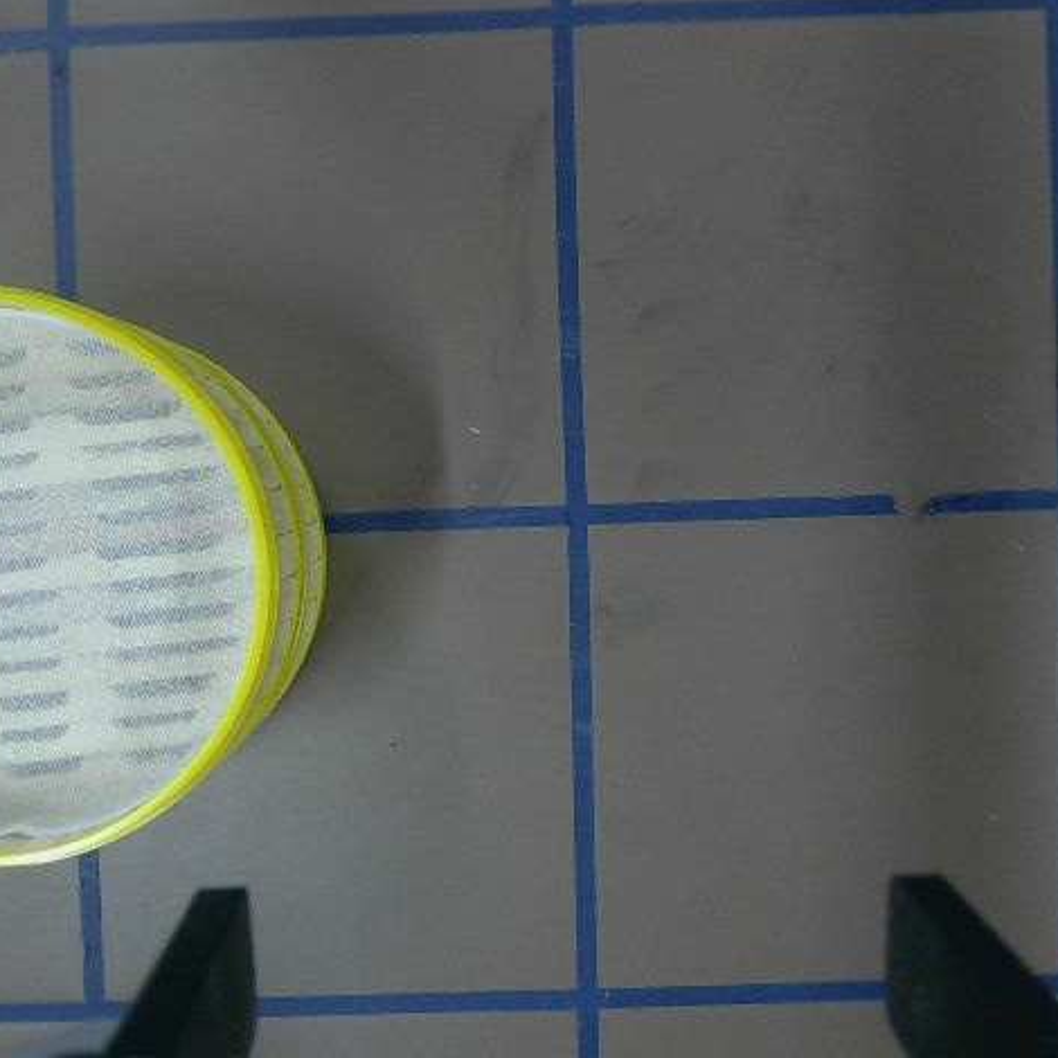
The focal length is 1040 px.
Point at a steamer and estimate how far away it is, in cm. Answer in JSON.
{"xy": [19, 566], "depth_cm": 41.9}
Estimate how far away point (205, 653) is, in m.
0.417
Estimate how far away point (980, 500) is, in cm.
50.0
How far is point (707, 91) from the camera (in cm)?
49.3
